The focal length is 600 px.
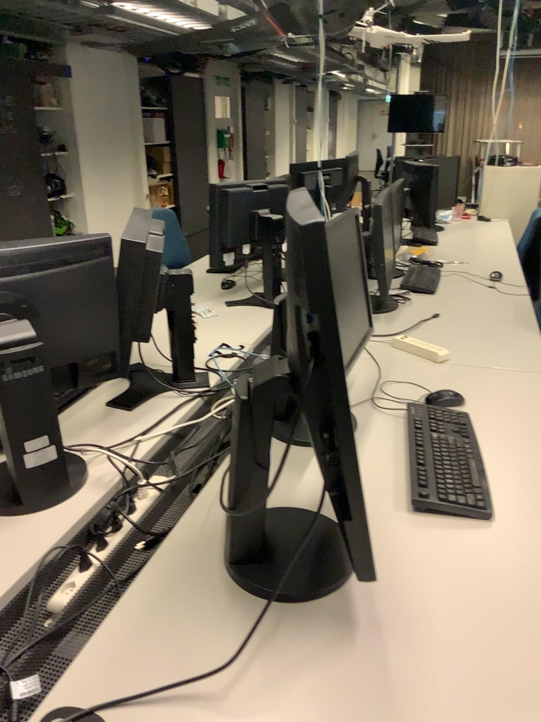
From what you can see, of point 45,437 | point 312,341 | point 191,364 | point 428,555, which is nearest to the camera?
point 312,341

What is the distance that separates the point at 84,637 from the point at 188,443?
2.01 feet

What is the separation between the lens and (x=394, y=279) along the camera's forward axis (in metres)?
2.84

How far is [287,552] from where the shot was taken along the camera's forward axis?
1081 millimetres

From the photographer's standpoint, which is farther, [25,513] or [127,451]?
[127,451]

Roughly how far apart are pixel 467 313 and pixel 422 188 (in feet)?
5.59

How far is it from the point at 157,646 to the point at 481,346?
1587 millimetres

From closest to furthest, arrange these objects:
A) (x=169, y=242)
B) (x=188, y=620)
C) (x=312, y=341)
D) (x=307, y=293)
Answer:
(x=307, y=293) → (x=312, y=341) → (x=188, y=620) → (x=169, y=242)

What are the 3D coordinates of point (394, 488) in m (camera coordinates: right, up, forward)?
(0.28, -0.30, 1.32)

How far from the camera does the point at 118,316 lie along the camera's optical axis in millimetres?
1437

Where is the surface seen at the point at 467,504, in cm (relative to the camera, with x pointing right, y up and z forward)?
(41, -31, 122)

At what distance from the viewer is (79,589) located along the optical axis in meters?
1.09

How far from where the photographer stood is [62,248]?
1.30 metres

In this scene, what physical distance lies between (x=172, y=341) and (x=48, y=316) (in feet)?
1.67

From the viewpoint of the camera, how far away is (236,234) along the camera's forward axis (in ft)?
8.38

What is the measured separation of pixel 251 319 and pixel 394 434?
1.03 metres

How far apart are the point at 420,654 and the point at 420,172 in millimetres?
3422

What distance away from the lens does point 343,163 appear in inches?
149

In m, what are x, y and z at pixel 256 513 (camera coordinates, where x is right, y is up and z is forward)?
(-0.02, -0.28, 1.05)

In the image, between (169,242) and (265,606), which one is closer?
(265,606)

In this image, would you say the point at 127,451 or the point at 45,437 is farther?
the point at 127,451

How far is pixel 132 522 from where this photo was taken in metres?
1.27

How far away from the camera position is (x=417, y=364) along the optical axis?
1975 mm
